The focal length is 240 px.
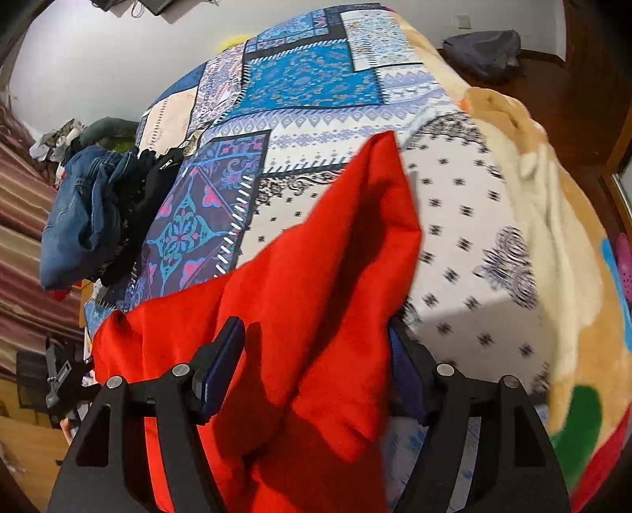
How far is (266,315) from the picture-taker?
0.374ft

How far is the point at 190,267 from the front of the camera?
240 mm

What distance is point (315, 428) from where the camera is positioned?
9.1 centimetres

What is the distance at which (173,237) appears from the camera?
0.898 ft

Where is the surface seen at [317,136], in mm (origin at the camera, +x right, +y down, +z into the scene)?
(13, -140, 253)

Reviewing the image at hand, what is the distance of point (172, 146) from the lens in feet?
1.483

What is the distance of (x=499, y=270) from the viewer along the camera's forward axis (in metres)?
0.090

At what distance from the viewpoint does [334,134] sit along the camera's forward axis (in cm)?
24.7

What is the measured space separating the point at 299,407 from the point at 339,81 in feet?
1.362

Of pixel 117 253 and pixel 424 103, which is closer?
pixel 424 103

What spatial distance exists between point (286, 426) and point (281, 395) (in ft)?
0.054

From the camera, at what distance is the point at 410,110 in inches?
9.12

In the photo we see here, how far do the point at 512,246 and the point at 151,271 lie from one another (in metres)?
0.361

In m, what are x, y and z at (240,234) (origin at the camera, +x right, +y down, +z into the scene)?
(-0.064, -0.025, 0.232)

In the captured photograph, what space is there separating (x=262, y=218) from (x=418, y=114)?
200mm

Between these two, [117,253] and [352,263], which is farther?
[117,253]

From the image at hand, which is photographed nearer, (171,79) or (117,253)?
(117,253)

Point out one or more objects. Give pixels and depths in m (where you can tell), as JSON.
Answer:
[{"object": "plush blanket", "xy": [553, 221]}, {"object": "patterned bedspread", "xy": [300, 75], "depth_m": 0.354}]
